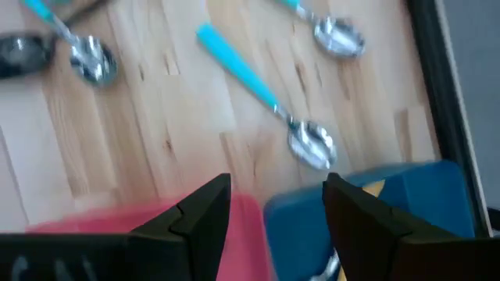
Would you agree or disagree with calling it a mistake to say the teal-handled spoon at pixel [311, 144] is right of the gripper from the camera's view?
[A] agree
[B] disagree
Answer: B
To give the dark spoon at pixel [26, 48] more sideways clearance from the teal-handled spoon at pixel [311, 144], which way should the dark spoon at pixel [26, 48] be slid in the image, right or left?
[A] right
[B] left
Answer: B
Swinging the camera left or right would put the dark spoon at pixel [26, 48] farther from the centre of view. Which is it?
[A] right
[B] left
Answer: A
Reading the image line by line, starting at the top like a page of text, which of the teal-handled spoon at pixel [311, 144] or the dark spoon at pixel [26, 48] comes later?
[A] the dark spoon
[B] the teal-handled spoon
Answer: B
